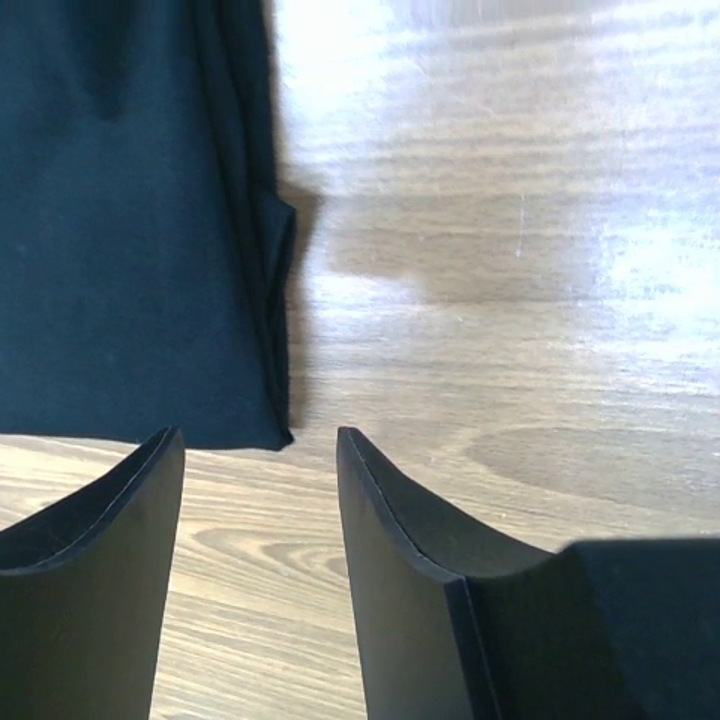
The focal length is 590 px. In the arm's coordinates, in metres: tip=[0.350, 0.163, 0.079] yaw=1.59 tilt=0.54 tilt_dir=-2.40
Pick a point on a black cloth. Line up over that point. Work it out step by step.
Black cloth: at (45, 228)
Where the gripper would land: (331, 341)
Error right in the picture ≈ -0.092 m
Error up in the picture ≈ 0.037 m
Picture right, in the arm's axes = (cos(yaw), sin(yaw)) = (cos(1.59), sin(1.59)) = (-0.019, 1.000)
Picture up, in the arm's axes = (-sin(yaw), cos(yaw)) = (-1.000, -0.019)
Move = error right × picture right + error up × picture up = -0.092 × (-0.019, 1.000) + 0.037 × (-1.000, -0.019) = (-0.035, -0.093) m
Goal = tip + move = (0.350, 0.163) + (-0.035, -0.093) = (0.315, 0.070) m
Distance to move = √((-0.035)² + (-0.093)²) = 0.099 m
Lined up to begin with (within 0.02 m)? 0.099 ≥ 0.02, so no
